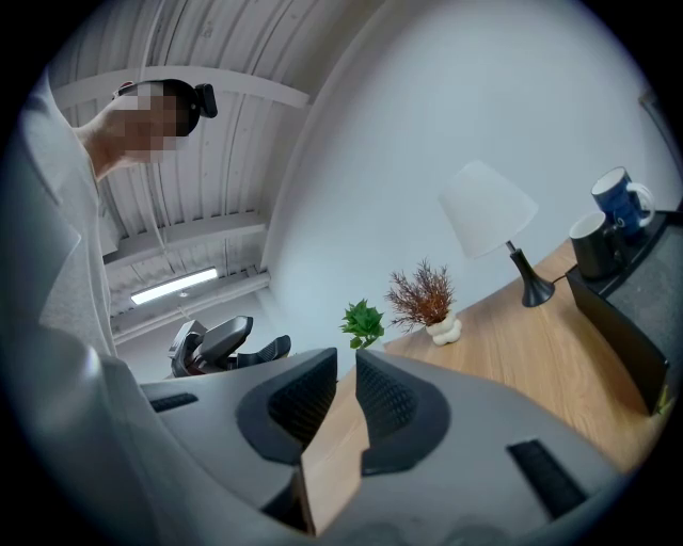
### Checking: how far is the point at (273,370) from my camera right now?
The camera is 6.9 centimetres from the point at (273,370).

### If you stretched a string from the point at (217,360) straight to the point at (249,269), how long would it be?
About 393.4 centimetres, straight-line.

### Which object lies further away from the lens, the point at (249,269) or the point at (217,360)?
Probably the point at (249,269).

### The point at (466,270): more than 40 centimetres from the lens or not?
Yes.

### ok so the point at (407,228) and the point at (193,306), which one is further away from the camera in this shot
My answer is the point at (193,306).

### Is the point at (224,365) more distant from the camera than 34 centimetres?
No.

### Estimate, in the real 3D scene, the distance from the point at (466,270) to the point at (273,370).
My estimate is 111.0 centimetres.

